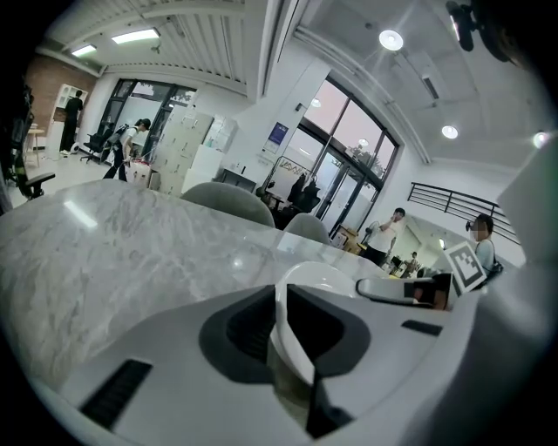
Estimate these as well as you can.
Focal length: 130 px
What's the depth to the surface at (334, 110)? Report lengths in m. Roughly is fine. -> Roughly 2.8 m
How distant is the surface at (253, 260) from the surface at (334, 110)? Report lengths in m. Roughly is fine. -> Roughly 4.4 m
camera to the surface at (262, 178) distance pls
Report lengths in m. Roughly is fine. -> Roughly 2.8 m
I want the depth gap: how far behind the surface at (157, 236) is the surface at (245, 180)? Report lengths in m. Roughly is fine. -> Roughly 2.5 m
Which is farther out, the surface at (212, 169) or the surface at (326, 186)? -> The surface at (326, 186)
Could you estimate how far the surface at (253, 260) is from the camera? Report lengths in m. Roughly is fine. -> Roughly 0.2 m
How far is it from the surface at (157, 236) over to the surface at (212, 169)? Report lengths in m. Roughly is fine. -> Roughly 2.5 m
